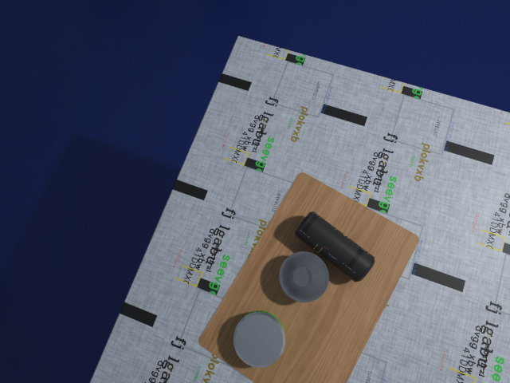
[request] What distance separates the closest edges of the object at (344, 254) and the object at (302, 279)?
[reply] ~6 mm
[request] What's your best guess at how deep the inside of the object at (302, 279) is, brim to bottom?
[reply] ~32 mm
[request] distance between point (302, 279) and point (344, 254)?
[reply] ~93 mm
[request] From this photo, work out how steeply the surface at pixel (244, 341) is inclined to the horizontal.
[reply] ~0 degrees
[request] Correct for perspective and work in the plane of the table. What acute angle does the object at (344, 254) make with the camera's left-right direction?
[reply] ~39 degrees
